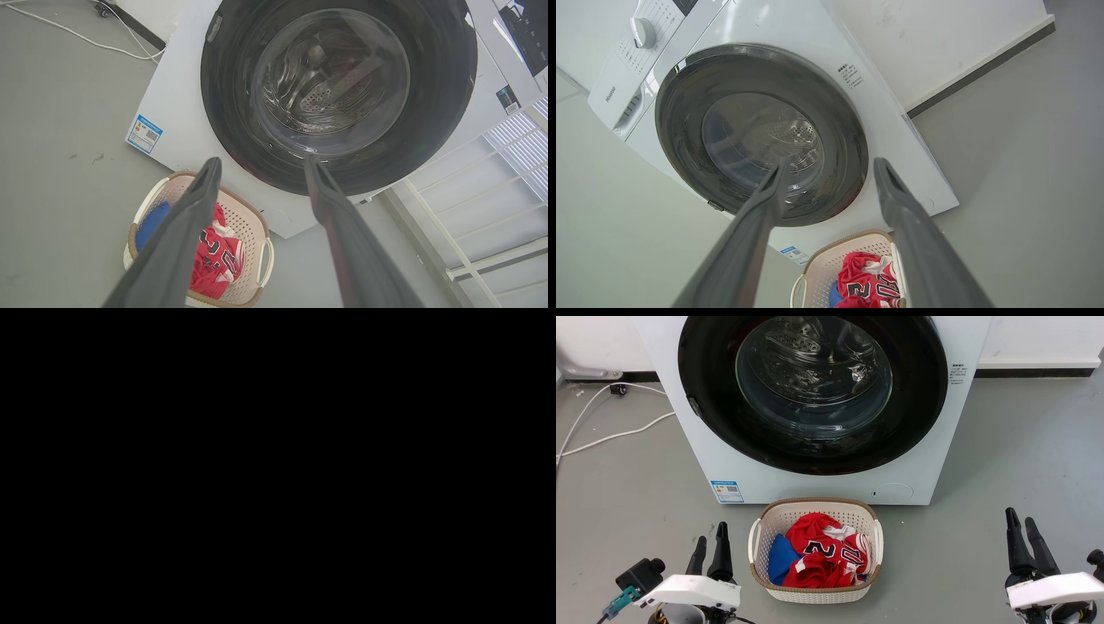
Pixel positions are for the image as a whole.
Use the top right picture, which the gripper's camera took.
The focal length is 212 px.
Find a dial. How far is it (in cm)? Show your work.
Position in the image: (643, 32)
Opposite edges: (640, 18), (647, 48)
Size in the image = √((647 - 640)² + (48 - 18)²) = 31 px
True size ≈ 5.3 cm
Depth = focal length · true size / size in the image = 212 · 5.3 / 31 = 36.2 cm
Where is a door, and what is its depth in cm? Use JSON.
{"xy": [762, 136], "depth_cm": 54.3}
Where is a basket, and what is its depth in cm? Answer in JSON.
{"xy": [830, 261], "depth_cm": 64.2}
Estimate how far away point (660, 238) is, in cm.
108.8
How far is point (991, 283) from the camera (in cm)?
43.8
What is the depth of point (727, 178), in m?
0.580
